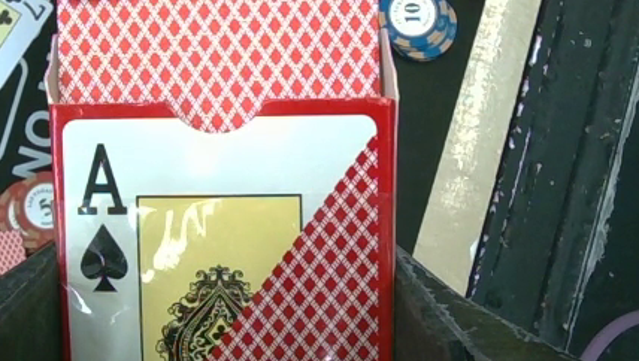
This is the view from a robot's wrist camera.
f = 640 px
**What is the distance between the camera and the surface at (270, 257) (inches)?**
4.7

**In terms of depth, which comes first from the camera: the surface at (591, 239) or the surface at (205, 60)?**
surface at (205, 60)

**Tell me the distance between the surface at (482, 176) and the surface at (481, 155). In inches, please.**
0.5

